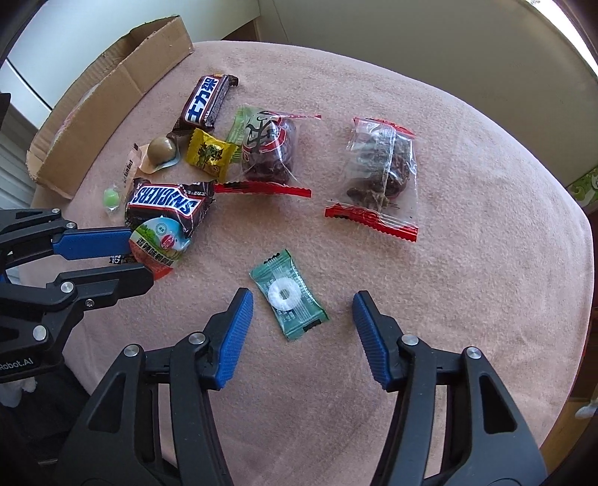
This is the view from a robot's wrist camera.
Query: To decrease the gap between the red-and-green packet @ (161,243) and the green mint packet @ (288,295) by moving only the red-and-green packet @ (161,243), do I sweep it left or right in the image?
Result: right
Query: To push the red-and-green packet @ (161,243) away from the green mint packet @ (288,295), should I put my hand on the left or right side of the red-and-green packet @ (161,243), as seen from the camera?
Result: right
